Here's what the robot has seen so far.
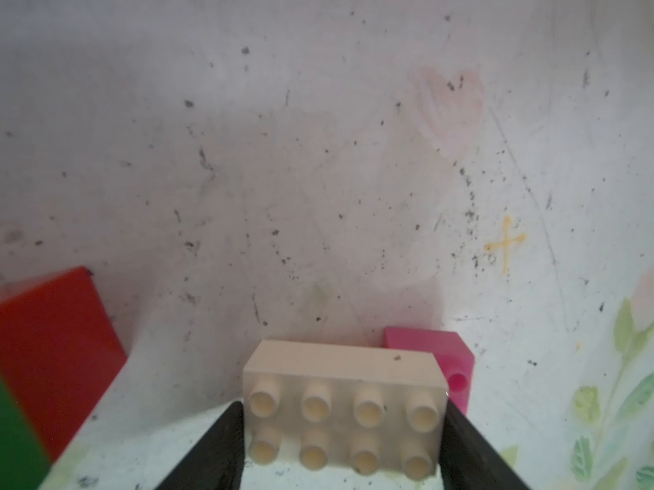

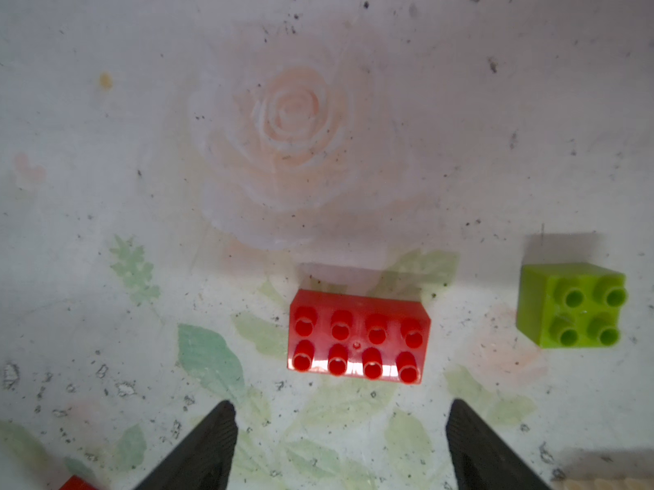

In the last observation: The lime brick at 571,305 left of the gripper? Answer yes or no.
No
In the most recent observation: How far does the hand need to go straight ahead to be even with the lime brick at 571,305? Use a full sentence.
The lime brick at 571,305 lies ahead of the gripper tips, along the gripper axis, by 3.4 centimetres.
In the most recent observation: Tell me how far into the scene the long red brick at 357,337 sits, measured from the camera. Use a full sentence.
The camera sees the long red brick at 357,337 at a depth of 12.7 centimetres.
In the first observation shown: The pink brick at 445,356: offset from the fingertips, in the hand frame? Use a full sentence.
The move that takes the tool tip to the pink brick at 445,356, in its own frame, is 4.1 centimetres right, 0.6 centimetres up and 1.9 centimetres forward.
